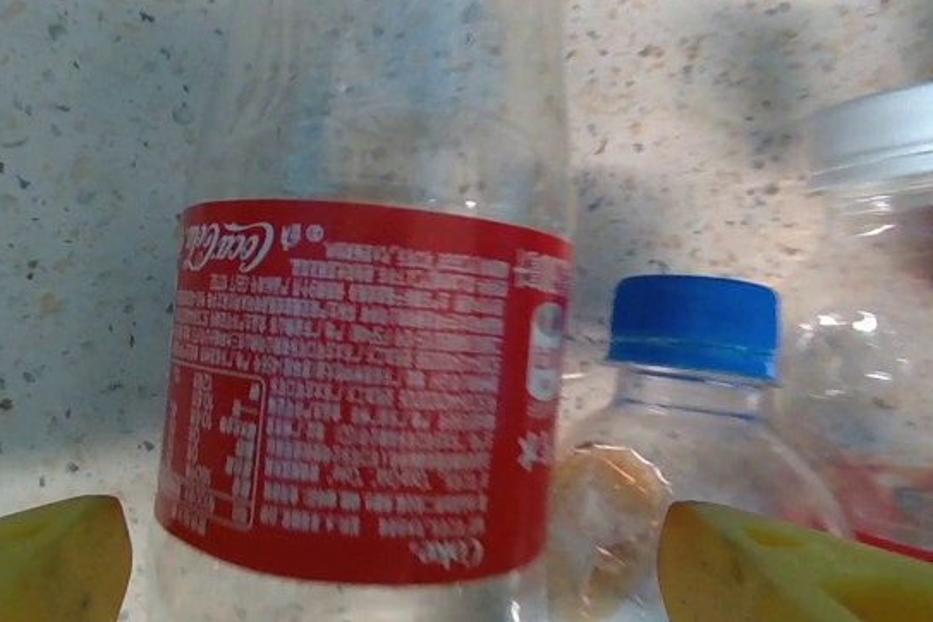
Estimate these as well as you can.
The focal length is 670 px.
<question>Would the blue-capped bottle at 682,433 need a longer hook than the label at 366,365 to pull it in to the camera?</question>
<answer>yes</answer>
<question>If this scene were split into depth-ordered layers for compositing, would the layer for the blue-capped bottle at 682,433 sit above the layer for the label at 366,365?</question>
<answer>no</answer>
<question>Suppose the blue-capped bottle at 682,433 gets packed so it sits right over the label at 366,365. In the photo, does the blue-capped bottle at 682,433 move left or right?</question>
<answer>left</answer>
<question>From the camera's viewpoint, would 'go right of the blue-capped bottle at 682,433' be a good hint for finding the label at 366,365?</question>
<answer>no</answer>
